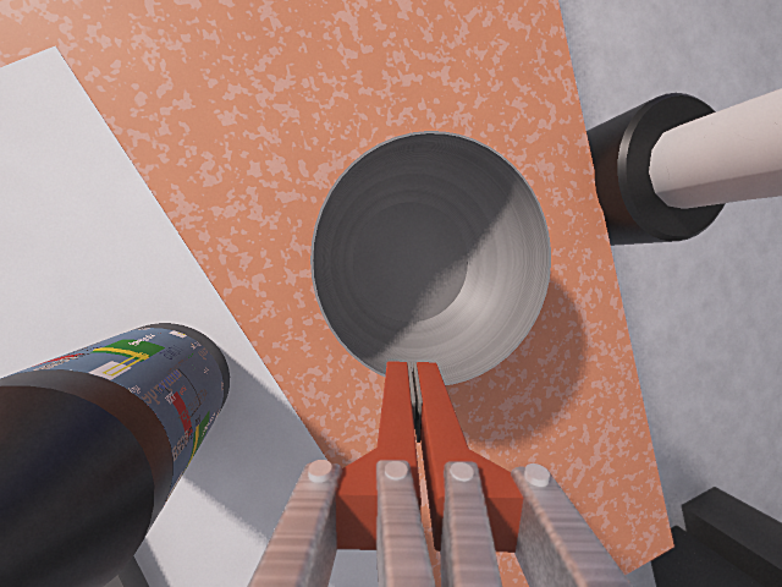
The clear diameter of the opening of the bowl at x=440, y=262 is 11.0 centimeters.
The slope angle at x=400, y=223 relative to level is 0 degrees.
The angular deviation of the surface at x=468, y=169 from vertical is 21 degrees.
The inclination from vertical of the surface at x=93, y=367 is 0 degrees.
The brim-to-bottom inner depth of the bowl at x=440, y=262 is 4.3 centimeters.
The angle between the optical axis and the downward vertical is 14 degrees.
